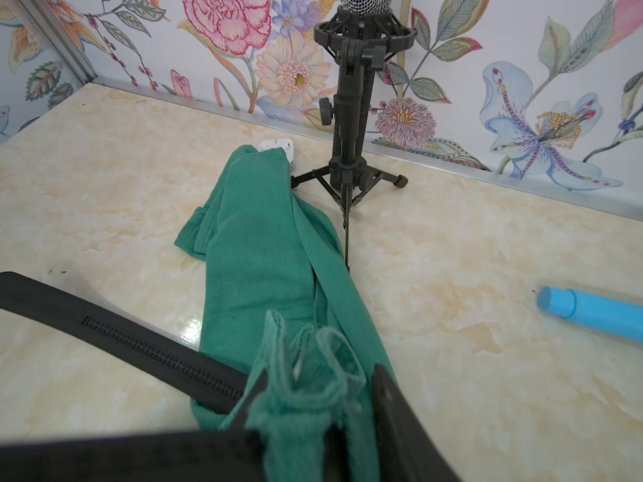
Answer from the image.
Taking point (x=37, y=425) as the reference, how far behind it is point (x=137, y=57) in depth (m)? Answer: 0.257
How long would a straight line from point (x=68, y=425) to point (x=303, y=271) be (m)? Answer: 0.260
From where the camera stands, is point (x=302, y=113) or point (x=303, y=271) closer? Answer: point (x=303, y=271)
what depth is point (x=156, y=198) at
(in m) Answer: 0.402
Quick sanity check: point (x=99, y=177) more than 0.9 m out from the camera? (Y/N) Answer: N
Find the distance between point (x=68, y=425) and the camera. (in m) Answer: 0.265
Please give distance of point (x=302, y=113) from point (x=99, y=177). (in m) Answer: 0.343
